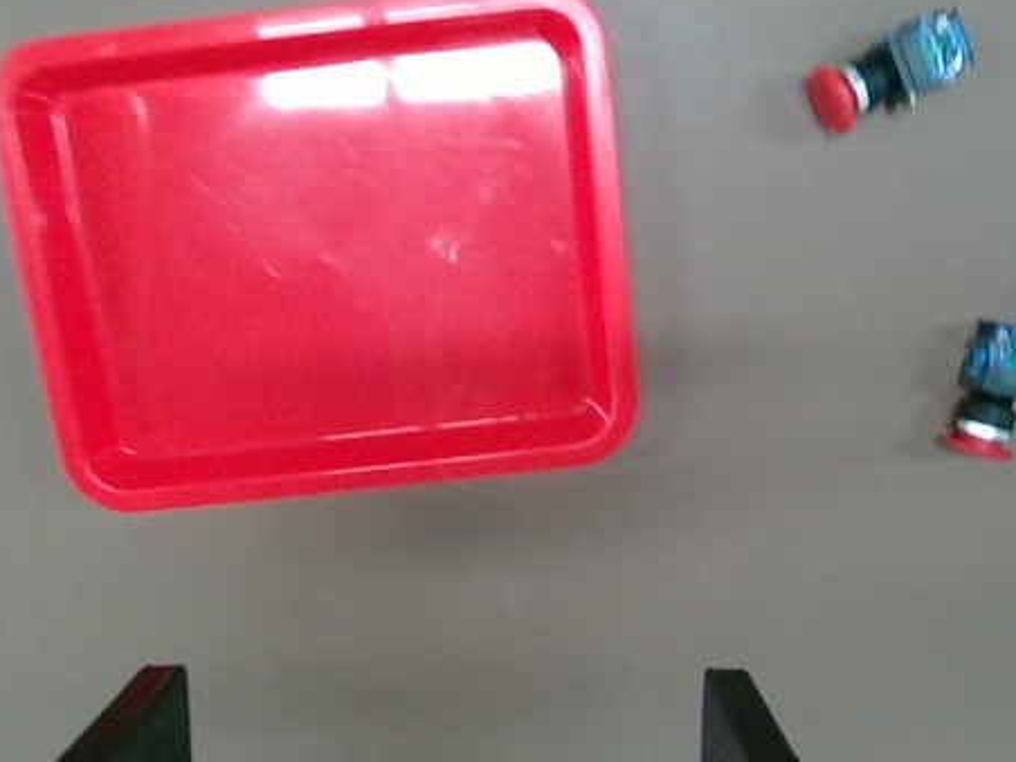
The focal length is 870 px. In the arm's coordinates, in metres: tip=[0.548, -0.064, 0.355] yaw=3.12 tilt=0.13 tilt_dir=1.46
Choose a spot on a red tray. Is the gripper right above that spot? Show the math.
Red tray: at (320, 246)
Spot straight below the gripper: (491, 336)
Offset right in the image: about -0.097 m
Offset up in the image: about 0.055 m
Image right, in the arm's axes = (cos(yaw), sin(yaw)) = (cos(3.12), sin(3.12)) = (-1.000, 0.022)
Image up, in the arm's axes = (-sin(yaw), cos(yaw)) = (-0.022, -1.000)
Move = offset right * image right + offset up * image up = -0.097 * (-1.000, 0.022) + 0.055 * (-0.022, -1.000) = (0.096, -0.057) m
Target = tip + move = (0.548, -0.064) + (0.096, -0.057) = (0.644, -0.121) m
Distance to move = sqrt(0.096^2 + (-0.057)^2) = 0.112 m
Lined up (within 0.02 m)? 0.112 >= 0.02, so no
